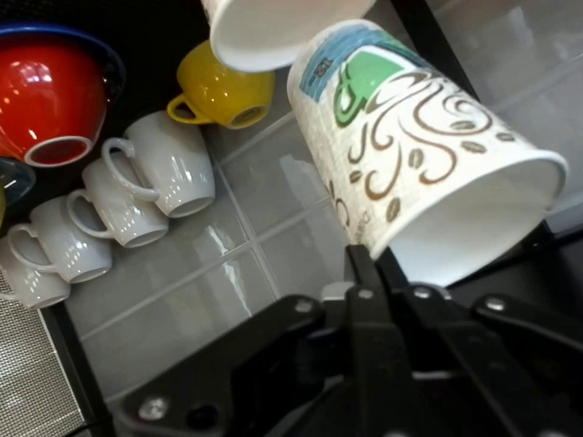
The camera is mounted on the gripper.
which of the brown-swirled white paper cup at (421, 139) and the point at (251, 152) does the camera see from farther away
Probably the point at (251, 152).

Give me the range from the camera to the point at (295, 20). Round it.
The depth is 0.22 m.

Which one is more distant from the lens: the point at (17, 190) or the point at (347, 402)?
The point at (17, 190) is further.

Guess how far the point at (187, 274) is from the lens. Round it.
It's roughly 0.57 m from the lens.

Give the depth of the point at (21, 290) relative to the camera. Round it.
Roughly 0.58 m from the viewpoint.

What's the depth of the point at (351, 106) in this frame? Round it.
The camera is 0.18 m from the point at (351, 106).

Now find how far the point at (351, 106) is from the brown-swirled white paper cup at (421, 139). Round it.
My estimate is 0.04 m.

